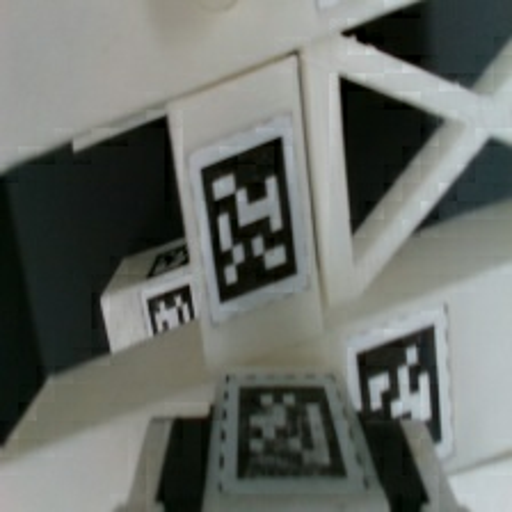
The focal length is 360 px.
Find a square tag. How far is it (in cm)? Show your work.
Location: (277, 433)
Edges: (220, 434), (348, 434)
Size in the image = 348 - 220 = 128 px
Real size ≈ 2.4 cm
Distance = focal length * real size / size in the image = 360 * 2.4 / 128 = 6.8 cm
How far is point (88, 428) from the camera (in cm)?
9.6
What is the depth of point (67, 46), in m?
0.080
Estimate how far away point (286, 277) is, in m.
0.090
